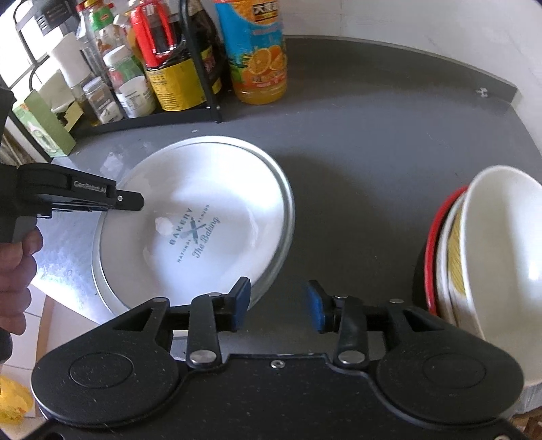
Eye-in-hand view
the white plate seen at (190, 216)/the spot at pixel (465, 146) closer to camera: The white plate seen at (190, 216).
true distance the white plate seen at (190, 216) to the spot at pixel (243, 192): 50 millimeters.
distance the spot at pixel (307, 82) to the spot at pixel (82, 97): 378 millimeters.
